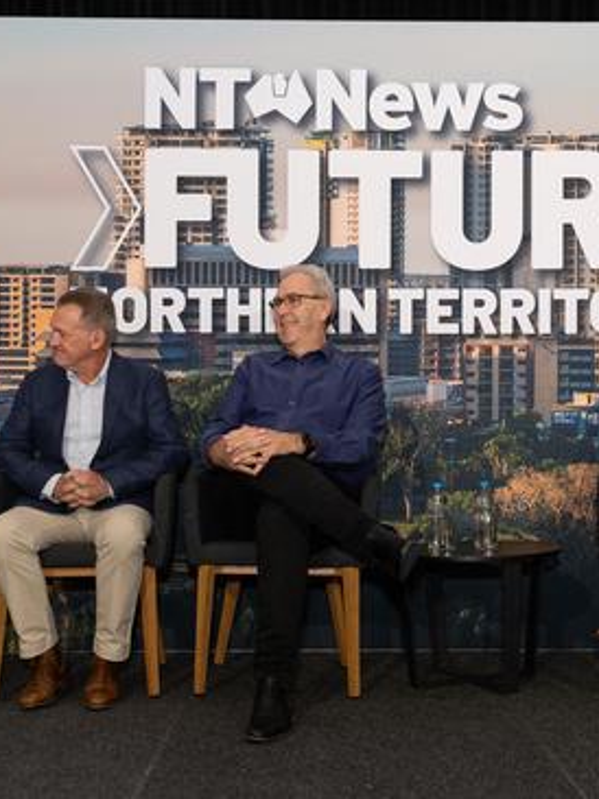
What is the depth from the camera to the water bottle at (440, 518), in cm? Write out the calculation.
Edge pixels: (438, 480), (439, 556)
Real size parallel to the image plane ≈ 23.4 cm
Size in pixels = √((439 - 438)² + (556 - 480)²) = 76 px
Focal length ≈ 1520 px
Depth = focal length · real size / size in pixels = 1520 · 23.4 / 76 = 468.0 cm
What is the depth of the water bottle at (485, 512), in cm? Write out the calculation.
Edge pixels: (484, 479), (486, 555)
Real size parallel to the image plane ≈ 25.1 cm
Size in pixels = √((486 - 484)² + (555 - 479)²) = 76 px
Depth = focal length · real size / size in pixels = 1520 · 25.1 / 76 = 502.0 cm
